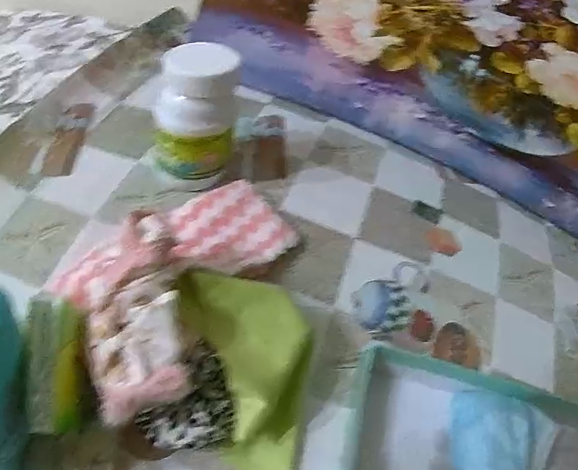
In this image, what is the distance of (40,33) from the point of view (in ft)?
1.607

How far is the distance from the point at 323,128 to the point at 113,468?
343 millimetres

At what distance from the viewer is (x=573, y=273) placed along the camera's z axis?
38.4 cm

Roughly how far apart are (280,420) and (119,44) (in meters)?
0.405

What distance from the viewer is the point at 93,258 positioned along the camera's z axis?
0.265 meters

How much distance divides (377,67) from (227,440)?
350mm

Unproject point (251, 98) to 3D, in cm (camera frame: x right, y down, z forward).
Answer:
(-3.9, -13.9, 44.6)

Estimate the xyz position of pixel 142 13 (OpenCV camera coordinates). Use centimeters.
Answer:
(-19.1, -29.4, 52.1)

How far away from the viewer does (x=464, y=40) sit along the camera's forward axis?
37.6 cm

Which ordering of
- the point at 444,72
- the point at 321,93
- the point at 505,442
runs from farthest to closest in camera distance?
the point at 321,93
the point at 444,72
the point at 505,442

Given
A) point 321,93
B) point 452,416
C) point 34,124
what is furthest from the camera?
point 321,93

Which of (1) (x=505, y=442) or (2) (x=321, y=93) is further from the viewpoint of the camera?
(2) (x=321, y=93)

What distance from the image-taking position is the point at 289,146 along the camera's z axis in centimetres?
40.4

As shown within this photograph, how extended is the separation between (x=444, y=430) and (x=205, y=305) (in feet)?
0.539

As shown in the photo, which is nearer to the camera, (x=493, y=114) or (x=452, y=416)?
(x=452, y=416)

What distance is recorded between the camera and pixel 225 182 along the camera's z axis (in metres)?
0.360

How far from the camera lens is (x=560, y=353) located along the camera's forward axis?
0.317 metres

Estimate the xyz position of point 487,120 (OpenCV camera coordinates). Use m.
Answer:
(0.186, -0.120, 0.407)

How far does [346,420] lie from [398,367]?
46mm

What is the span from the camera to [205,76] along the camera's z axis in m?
0.273

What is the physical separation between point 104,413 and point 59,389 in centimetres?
2.7

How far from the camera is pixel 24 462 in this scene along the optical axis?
0.644 feet

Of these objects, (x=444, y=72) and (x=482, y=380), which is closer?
(x=482, y=380)
